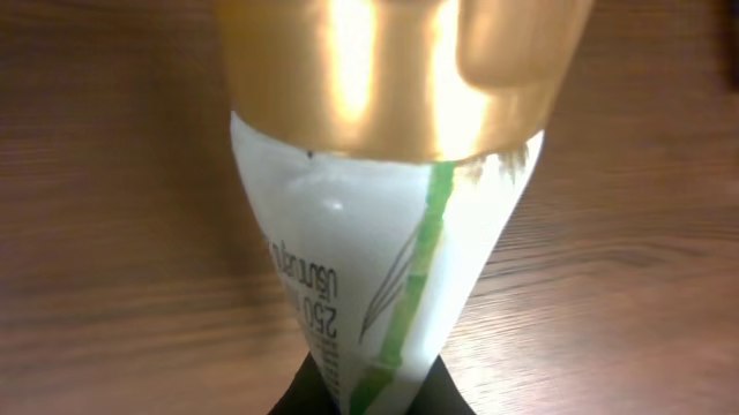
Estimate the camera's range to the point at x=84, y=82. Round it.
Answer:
18 cm
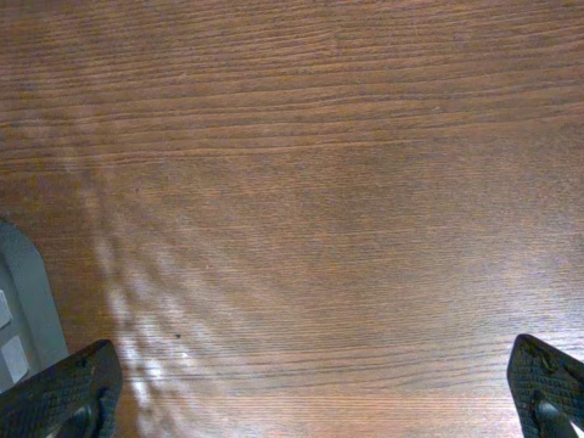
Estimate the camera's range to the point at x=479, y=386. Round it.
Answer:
26 cm
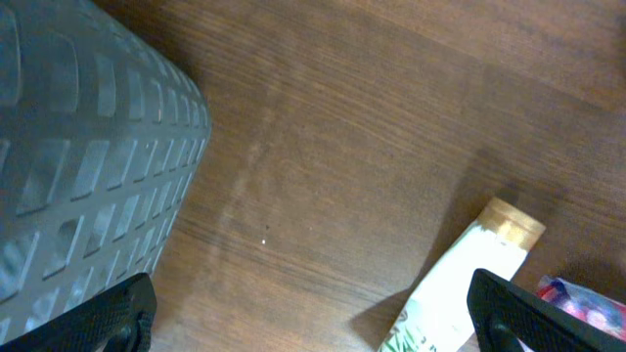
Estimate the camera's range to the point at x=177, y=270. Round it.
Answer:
33 cm
